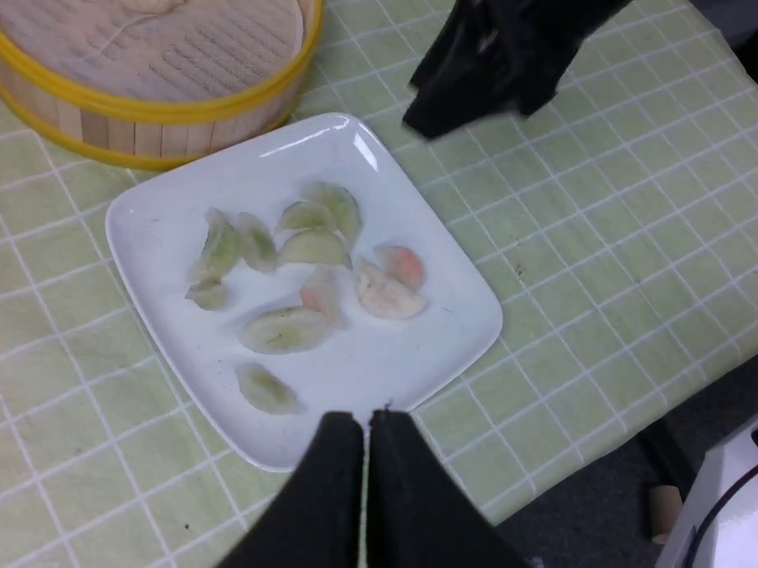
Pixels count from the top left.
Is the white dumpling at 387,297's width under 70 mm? yes
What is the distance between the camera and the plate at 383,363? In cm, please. 53.5 cm
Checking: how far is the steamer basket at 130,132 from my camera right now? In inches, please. 20.5 in
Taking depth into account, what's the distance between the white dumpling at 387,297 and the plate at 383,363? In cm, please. 4.8 cm
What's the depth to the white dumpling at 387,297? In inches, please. 21.2 in
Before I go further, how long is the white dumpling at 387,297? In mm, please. 50 mm
